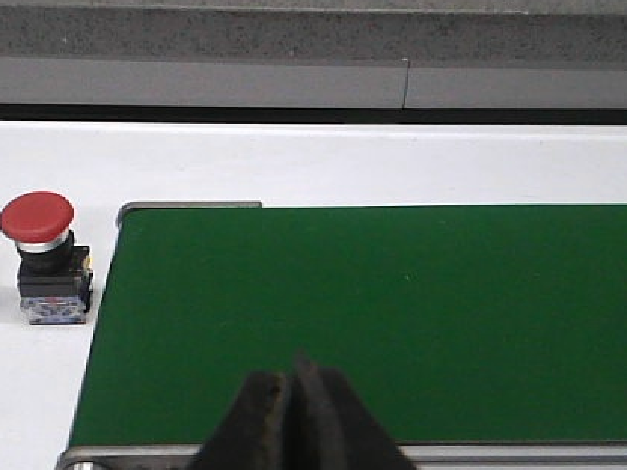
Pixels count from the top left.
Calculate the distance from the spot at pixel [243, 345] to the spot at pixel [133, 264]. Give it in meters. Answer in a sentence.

The straight-line distance between the spot at pixel [243, 345] and the spot at pixel [133, 264] is 0.078 meters.

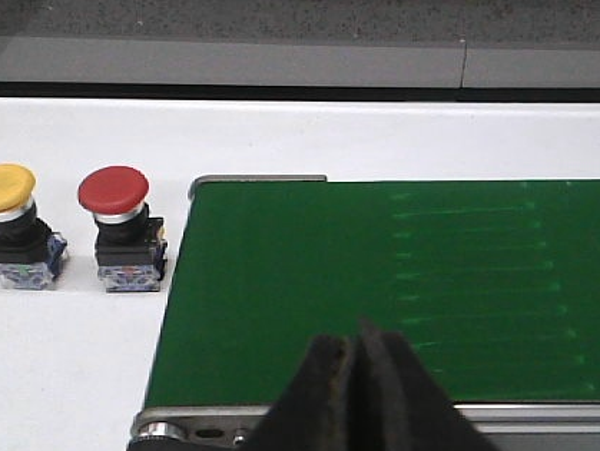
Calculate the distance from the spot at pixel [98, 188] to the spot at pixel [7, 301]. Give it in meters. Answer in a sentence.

The straight-line distance between the spot at pixel [98, 188] and the spot at pixel [7, 301] is 0.102 meters.

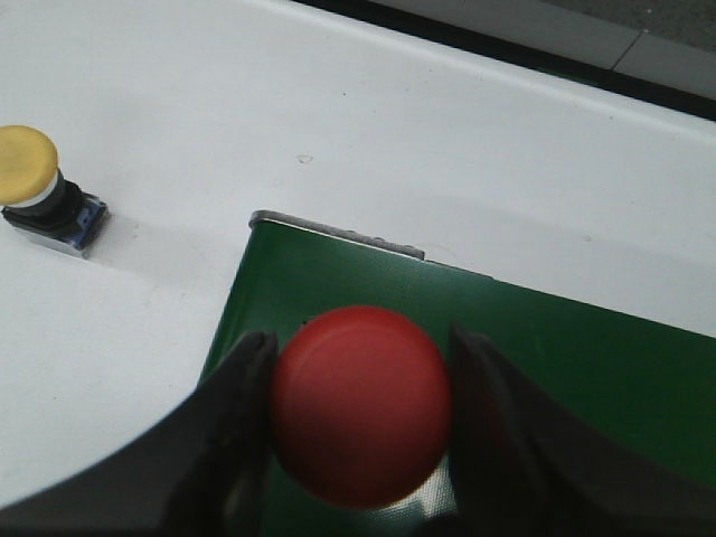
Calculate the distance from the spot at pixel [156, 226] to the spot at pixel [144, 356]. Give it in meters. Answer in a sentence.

The straight-line distance between the spot at pixel [156, 226] and the spot at pixel [144, 356] is 0.073 meters.

